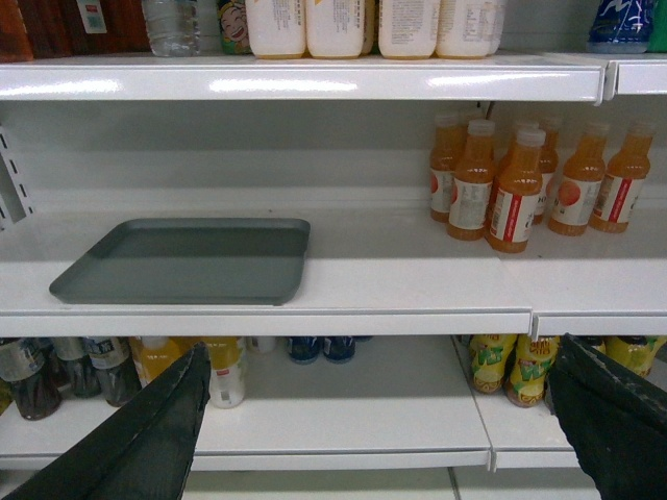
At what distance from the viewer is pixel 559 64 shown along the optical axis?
1.305 feet

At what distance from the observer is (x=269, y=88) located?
0.394 meters

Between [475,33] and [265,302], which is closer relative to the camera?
[475,33]

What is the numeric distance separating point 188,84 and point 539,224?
2.143ft

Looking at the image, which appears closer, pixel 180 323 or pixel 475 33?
pixel 475 33

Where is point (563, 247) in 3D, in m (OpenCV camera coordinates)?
(0.380, -0.017, 0.710)

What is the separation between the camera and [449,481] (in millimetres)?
908

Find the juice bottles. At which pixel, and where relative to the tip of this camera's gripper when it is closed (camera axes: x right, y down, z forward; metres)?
(522, 182), offset (0.269, -0.137, 0.535)

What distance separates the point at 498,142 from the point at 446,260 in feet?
0.731

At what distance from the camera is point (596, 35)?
537mm

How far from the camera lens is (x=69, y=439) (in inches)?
28.17

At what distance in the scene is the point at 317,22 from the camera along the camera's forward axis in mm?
446

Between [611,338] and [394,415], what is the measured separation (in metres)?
0.385

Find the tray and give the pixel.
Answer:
(189, 260)

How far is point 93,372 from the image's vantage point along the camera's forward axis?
0.773 meters

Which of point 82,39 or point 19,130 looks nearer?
point 82,39

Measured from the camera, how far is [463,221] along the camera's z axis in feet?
2.308

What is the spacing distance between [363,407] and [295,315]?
1.074ft

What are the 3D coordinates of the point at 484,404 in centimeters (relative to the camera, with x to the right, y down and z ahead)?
(26.9, 27.7, 78.1)
